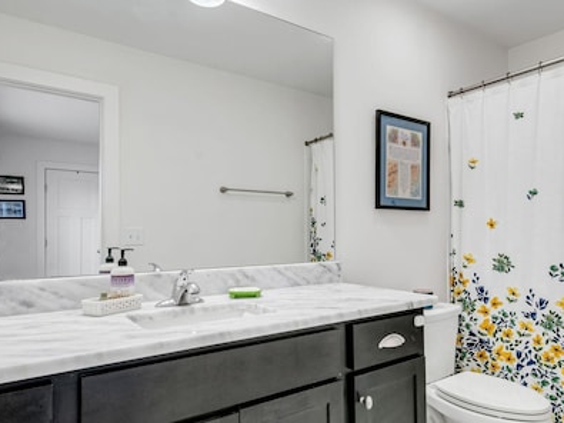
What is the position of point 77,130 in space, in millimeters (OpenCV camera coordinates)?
(-676, -262, 1446)

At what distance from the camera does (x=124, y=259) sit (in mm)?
1443

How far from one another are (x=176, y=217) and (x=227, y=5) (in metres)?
0.90

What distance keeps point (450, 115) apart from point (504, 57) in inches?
34.5

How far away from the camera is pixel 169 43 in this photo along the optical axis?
1660 millimetres

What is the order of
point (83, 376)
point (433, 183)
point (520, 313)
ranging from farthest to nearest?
1. point (433, 183)
2. point (520, 313)
3. point (83, 376)

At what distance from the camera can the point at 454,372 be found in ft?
7.38

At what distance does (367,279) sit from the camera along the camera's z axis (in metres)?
2.09

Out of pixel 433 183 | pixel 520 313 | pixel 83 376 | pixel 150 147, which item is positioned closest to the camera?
pixel 83 376

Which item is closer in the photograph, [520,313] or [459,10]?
[520,313]

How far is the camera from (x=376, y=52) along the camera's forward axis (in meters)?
2.20

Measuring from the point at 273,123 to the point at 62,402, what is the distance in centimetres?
139

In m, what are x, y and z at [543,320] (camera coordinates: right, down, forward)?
(1.30, 0.55, 1.96)

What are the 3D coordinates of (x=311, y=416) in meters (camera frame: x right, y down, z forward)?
(0.09, 0.60, 1.15)

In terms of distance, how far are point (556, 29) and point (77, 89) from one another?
2820mm

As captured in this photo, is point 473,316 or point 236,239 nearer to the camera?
point 236,239

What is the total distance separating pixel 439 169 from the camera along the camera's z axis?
245 centimetres

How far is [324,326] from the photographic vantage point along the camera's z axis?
122cm

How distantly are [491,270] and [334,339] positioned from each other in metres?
1.39

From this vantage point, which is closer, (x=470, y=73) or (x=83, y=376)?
(x=83, y=376)

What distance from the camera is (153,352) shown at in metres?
0.89

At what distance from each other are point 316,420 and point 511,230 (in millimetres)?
1560

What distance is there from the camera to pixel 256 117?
1.85m
